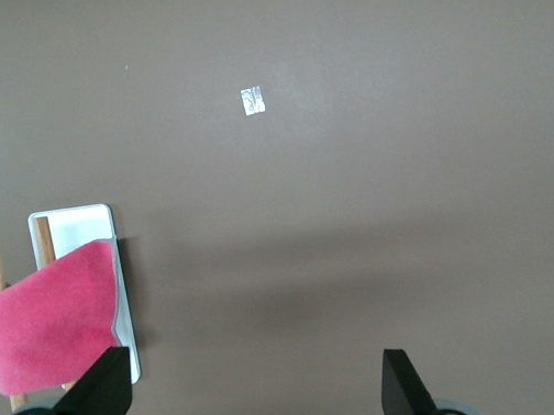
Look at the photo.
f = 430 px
what's the forward distance to the small white scrap at pixel (x=254, y=101) from the fingertips along the gripper's pointing direction
In centimetres, please. 37.6 cm
my fingertips and the cloth at pixel (x=46, y=317): how far apart, in centimetres? 36.7 cm
Robot, how far up or down in your own frame do you need to shift to line up with the small white scrap at pixel (x=254, y=101), in centimetres? 14.6 cm up
